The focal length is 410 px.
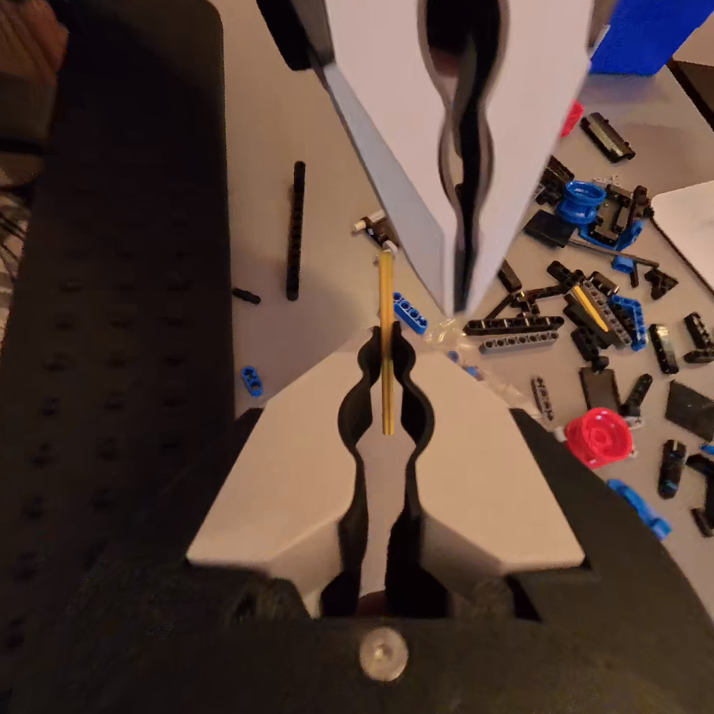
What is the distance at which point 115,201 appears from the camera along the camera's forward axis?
245 millimetres

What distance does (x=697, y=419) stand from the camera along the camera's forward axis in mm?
250

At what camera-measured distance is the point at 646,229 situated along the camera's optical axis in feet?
1.09

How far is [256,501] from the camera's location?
0.07 metres

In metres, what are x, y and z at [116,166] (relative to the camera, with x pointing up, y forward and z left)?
(0.111, 0.257, 0.139)

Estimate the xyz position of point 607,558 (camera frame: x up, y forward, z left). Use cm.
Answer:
(-3.2, 6.0, -3.9)

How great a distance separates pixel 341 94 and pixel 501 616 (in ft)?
0.34

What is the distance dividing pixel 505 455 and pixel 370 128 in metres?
0.08

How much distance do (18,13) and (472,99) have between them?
70.5 cm

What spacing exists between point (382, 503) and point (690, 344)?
259 millimetres

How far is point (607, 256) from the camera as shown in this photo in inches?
12.30

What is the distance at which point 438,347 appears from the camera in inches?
9.93

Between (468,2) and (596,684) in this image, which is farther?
(468,2)

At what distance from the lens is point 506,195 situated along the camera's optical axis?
0.325 ft

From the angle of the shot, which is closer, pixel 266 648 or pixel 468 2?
pixel 266 648

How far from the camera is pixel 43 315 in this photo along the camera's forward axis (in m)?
0.21

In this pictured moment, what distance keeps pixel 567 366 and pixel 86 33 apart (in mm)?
402

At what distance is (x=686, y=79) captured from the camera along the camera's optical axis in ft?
1.54

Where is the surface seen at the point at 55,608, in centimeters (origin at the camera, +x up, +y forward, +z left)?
(-9.3, 15.7, 10.9)
